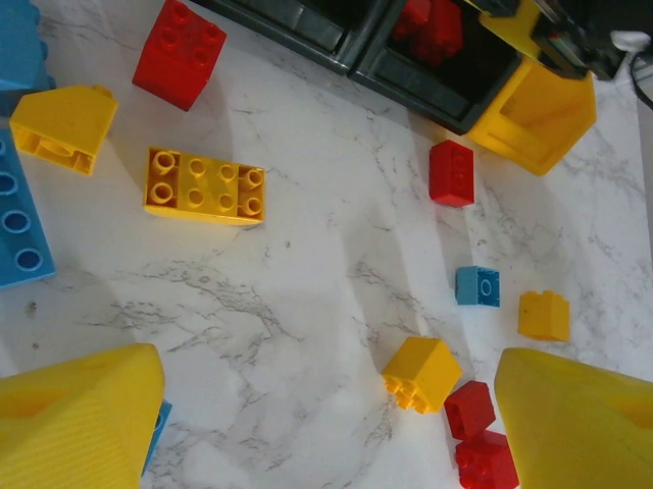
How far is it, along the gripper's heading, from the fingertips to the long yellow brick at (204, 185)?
12.6 cm more.
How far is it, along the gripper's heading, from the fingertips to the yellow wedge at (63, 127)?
9.7 cm more.
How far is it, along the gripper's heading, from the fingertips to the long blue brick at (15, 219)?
7.4 cm more.
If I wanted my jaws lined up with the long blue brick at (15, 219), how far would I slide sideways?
Something like 12.8 cm left.
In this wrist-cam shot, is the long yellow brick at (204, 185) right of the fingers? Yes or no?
No
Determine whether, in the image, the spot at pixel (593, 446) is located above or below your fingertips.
The spot at pixel (593, 446) appears below the fingertips in the image.
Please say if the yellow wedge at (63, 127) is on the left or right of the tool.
Left for the yellow wedge at (63, 127).
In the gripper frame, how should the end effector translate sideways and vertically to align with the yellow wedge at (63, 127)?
Shift 11.2 cm left and 3.3 cm up.
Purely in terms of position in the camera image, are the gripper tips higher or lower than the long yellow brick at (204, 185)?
The gripper tips are lower in the camera image.
